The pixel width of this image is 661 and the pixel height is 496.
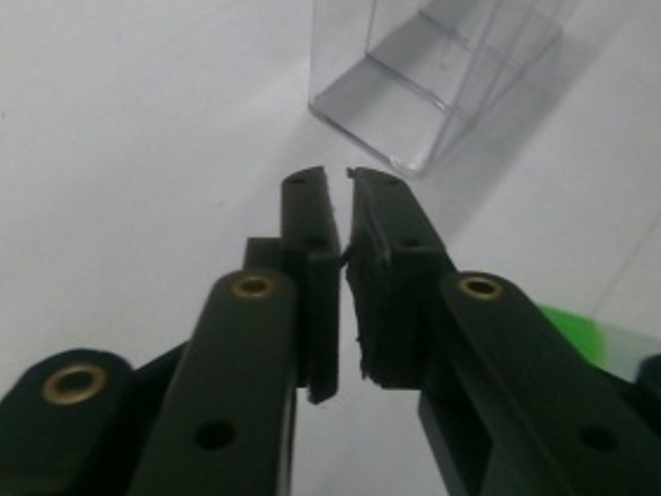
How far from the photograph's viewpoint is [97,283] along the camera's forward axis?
17.1cm

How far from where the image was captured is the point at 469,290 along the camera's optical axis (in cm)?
8.0

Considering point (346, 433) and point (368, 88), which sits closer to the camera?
point (346, 433)

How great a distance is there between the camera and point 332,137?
211 millimetres

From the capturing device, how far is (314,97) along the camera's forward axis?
21.9 centimetres

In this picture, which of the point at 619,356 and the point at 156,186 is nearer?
the point at 619,356

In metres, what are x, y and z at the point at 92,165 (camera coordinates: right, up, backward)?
(-0.093, 0.032, -0.195)

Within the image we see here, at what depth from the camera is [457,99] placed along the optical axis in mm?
211

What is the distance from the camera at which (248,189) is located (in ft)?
0.64

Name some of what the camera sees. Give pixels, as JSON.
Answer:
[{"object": "highlighter", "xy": [577, 332]}]

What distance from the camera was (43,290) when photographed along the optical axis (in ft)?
0.55

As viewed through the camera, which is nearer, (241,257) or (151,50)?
(241,257)

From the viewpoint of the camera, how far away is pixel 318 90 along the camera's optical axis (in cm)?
22.1

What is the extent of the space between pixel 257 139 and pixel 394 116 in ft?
0.19

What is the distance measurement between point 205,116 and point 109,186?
50 mm

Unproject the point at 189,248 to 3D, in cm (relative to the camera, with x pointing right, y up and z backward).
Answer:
(-5.1, 0.0, -18.0)

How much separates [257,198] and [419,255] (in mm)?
118

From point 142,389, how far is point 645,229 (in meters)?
0.20
